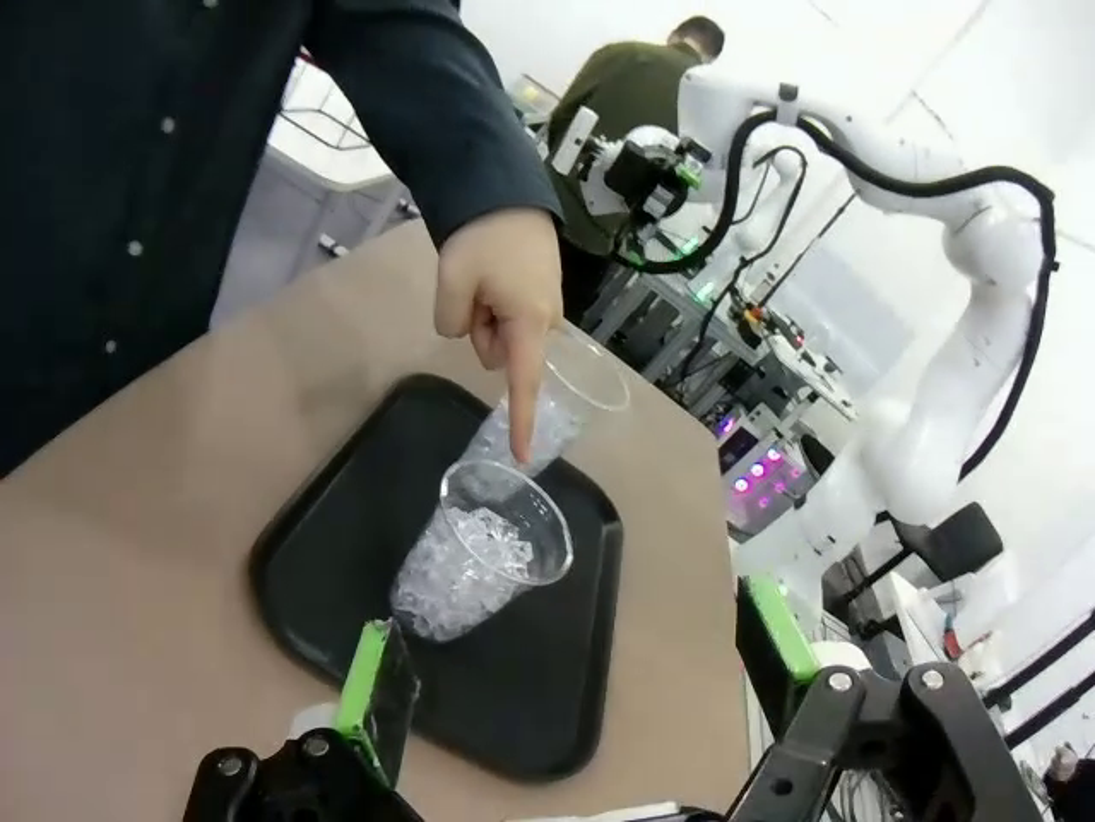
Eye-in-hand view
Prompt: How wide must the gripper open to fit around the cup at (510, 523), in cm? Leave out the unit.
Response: 7.5

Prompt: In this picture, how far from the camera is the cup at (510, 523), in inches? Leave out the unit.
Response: 16.0

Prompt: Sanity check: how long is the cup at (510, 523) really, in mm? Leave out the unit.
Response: 118

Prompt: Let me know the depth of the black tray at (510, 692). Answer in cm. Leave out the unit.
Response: 40.2

